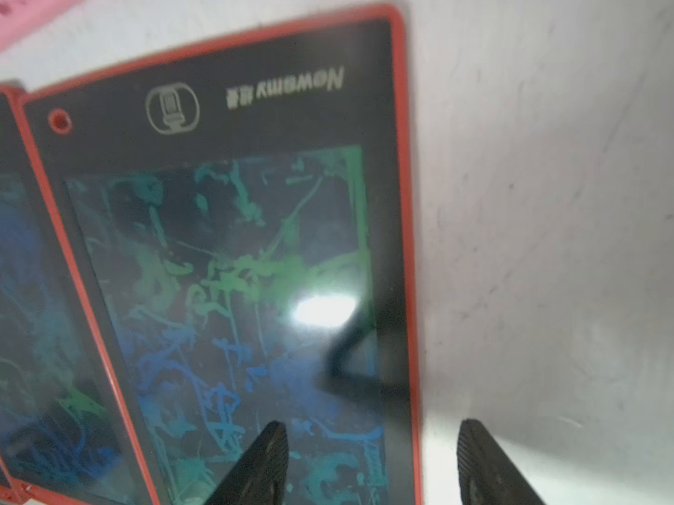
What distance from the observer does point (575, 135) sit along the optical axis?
0.227 ft

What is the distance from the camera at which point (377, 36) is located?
0.07 metres

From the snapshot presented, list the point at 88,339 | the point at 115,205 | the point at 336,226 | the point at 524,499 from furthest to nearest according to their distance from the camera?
the point at 88,339
the point at 115,205
the point at 336,226
the point at 524,499

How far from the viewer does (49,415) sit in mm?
168

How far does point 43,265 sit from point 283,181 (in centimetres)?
12.3

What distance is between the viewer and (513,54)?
0.07 meters

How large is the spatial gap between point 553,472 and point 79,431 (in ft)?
0.70

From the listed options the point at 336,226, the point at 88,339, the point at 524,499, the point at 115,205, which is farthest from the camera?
the point at 88,339

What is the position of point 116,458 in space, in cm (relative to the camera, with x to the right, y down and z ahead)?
(-11.3, 9.9, 16.0)

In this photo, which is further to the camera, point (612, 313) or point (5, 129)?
point (5, 129)

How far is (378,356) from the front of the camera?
0.326 ft

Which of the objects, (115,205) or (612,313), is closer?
(612,313)

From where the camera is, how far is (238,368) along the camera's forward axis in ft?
0.39

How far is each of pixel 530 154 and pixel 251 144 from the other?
0.241ft

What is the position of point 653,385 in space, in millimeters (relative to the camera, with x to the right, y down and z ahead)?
(81, 32, 77)

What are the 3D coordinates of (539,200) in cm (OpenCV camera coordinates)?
(5.0, -1.2, 7.5)

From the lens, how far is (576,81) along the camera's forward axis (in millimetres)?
67

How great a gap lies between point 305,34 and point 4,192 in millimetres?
142

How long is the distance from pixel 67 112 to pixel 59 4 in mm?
30

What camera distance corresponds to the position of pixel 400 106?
0.08 m

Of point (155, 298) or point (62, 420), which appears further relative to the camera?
point (62, 420)

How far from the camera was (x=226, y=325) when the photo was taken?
4.50 inches

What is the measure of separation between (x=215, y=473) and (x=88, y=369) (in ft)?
0.24
